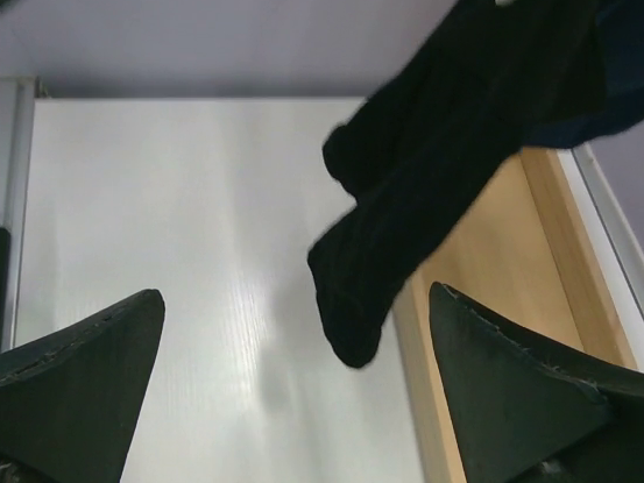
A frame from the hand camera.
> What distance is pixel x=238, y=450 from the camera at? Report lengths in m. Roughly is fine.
About 0.42 metres
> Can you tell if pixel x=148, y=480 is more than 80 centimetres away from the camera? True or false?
False
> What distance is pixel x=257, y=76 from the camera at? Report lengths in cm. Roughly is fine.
About 57 centimetres
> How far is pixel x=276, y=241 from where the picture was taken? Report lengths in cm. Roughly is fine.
About 51 centimetres
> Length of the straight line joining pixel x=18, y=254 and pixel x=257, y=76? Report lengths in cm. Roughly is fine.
About 33 centimetres
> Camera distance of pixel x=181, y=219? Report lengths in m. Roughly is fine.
About 0.49 metres
